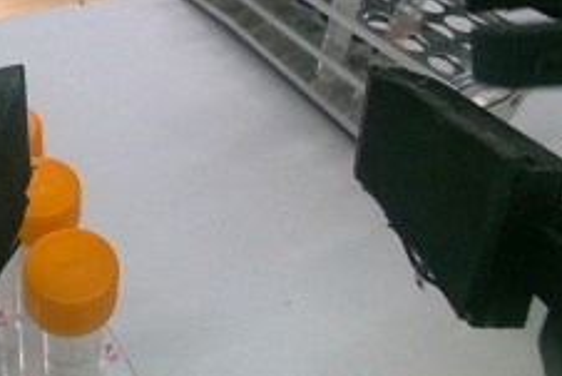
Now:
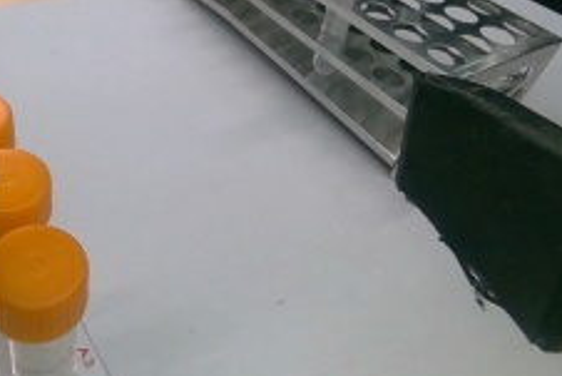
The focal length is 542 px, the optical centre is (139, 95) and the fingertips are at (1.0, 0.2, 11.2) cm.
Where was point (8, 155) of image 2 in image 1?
[39, 162]
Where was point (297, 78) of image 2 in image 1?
[301, 86]
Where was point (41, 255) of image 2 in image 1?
[75, 255]
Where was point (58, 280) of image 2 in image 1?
[92, 278]
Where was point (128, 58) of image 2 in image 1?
[137, 67]
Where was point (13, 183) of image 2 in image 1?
[46, 189]
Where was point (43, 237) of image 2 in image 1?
[76, 239]
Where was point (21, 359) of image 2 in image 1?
[53, 353]
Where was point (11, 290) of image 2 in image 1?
[48, 287]
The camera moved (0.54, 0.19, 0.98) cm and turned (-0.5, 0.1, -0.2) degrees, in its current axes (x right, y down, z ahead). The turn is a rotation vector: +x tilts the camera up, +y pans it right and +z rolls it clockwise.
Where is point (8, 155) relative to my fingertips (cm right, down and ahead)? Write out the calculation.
Same point in image 1: (39, 162)
Lens distortion: small
Corrected for the turn = (39, 162) rotated by (0.5, -0.1, 0.2) degrees = (38, 157)
Shift in x = 38 − 8 = 30 px
Pixels from centre = 38 − 139 = -101 px
Depth = (focal length × move right − pixels from centre × move ahead) / shift = (542 × 0.54 − (-101) × 0.98) / 30 = (292.68 − (-98.98)) / 30 = 391.66 / 30 = 13.1 cm
Right of the camera = (x − centre x) × depth / focal length = (8 − 139) × 13.1 / 542 = -3.2 cm
Down from the camera = (y − centre y) × depth / focal length = (155 − 95) × 13.1 / 542 = 1.5 cm
Offset = (right, down, depth) − fingertips = (-3.2, 1.5, 13.1) − (1.0, 0.2, 11.2) = (-4.2, 1.3, 1.9) cm
If I closed now, would that point be between the fingertips? maybe
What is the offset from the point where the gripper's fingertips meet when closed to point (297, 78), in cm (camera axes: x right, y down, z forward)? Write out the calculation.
Same point in image 1: (301, 86)
Lens distortion: small
Corrected for the turn = (301, 86) rotated by (0.5, -0.1, 0.2) degrees = (300, 82)
Shift in y = 82 − 78 = 4 px, too small to triangulate
Depth ≈ 35.2 cm
Right of the camera = (x − centre x) × depth / focal length = (297 − 139) × 35.2 / 542 = 10.3 cm
Down from the camera = (y − centre y) × depth / focal length = (78 − 95) × 35.2 / 542 = -1.1 cm
Offset = (right, down, depth) − fingertips = (10.3, -1.1, 35.2) − (1.0, 0.2, 11.2) = (9.3, -1.3, 24.0) cm
If I closed now, would that point be between the fingertips? no
